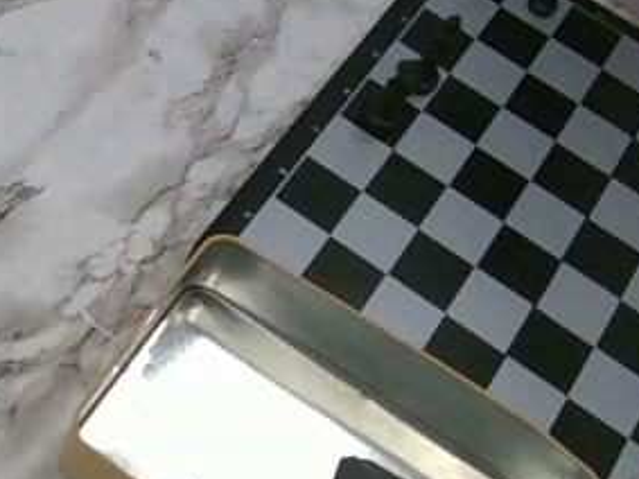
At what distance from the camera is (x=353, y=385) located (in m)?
0.448

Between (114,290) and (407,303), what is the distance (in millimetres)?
134

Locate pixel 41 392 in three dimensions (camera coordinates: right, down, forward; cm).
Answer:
(-11.8, 6.5, 40.4)

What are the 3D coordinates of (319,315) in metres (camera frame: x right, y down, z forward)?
(-0.001, 0.033, 0.428)

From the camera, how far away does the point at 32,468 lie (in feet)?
1.265

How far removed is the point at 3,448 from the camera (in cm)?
38.5

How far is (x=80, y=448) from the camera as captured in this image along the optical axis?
14.22 inches

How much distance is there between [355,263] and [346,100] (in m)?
0.093

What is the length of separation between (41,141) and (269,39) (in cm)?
14.2

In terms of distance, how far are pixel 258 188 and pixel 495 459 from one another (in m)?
0.161

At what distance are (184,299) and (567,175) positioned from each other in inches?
8.34

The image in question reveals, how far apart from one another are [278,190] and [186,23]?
0.120m

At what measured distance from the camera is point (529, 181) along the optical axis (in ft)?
1.728

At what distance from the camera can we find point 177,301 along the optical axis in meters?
0.441

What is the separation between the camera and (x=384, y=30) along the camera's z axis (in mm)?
551

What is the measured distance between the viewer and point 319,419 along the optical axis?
43.7cm

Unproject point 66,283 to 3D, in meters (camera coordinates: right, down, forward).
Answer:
(-0.114, 0.019, 0.434)

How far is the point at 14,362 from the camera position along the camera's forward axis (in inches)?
16.00
